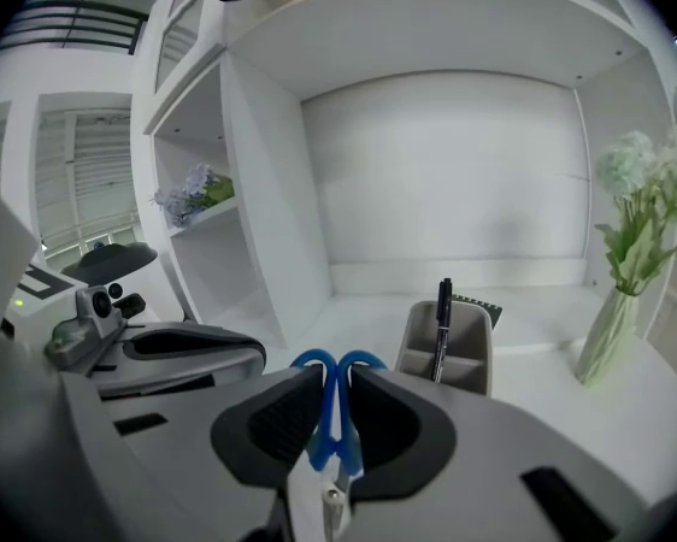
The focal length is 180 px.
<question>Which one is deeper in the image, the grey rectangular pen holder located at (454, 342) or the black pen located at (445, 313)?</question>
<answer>grey rectangular pen holder</answer>
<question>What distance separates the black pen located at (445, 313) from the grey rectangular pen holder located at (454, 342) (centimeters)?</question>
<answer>7.5</answer>
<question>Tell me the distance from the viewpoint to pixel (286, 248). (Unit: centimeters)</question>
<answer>30.5</answer>
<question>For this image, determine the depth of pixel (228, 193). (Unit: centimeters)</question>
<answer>29.2</answer>
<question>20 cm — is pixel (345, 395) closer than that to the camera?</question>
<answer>yes</answer>
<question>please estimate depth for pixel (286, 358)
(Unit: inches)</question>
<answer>10.9</answer>
